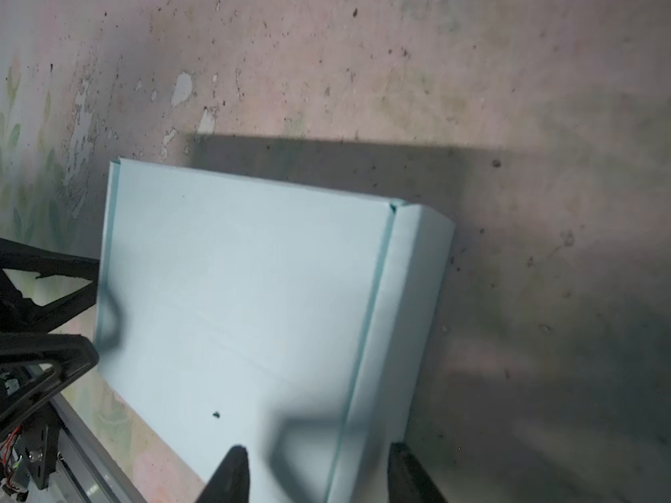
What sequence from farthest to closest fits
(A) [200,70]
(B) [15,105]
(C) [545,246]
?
1. (B) [15,105]
2. (A) [200,70]
3. (C) [545,246]

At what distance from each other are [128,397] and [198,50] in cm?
17.8

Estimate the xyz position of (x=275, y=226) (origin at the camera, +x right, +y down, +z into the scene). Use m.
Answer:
(-0.019, -0.007, 0.102)

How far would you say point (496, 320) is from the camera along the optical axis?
0.349 feet

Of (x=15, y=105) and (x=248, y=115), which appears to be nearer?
(x=248, y=115)

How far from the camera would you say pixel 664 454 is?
0.085 metres

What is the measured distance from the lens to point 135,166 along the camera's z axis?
5.81 inches

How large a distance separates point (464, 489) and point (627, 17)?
133mm

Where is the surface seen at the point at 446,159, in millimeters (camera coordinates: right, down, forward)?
(37, -28, 117)

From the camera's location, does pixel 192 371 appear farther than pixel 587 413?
Yes

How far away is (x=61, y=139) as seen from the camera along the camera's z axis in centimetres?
30.8

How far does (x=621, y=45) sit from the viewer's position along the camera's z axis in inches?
3.77

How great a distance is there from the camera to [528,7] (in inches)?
4.23

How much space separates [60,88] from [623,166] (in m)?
0.420

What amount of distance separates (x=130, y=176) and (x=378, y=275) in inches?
5.10

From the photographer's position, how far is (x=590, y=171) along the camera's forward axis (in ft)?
0.319

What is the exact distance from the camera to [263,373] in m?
0.100

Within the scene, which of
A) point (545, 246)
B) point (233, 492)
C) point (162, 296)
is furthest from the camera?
point (162, 296)

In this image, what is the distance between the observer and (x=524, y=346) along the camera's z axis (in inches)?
4.02

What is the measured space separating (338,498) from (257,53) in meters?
0.177

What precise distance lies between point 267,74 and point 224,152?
0.043 meters

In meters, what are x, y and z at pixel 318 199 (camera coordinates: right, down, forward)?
(-0.005, -0.013, 0.094)

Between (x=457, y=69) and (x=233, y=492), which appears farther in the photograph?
(x=457, y=69)
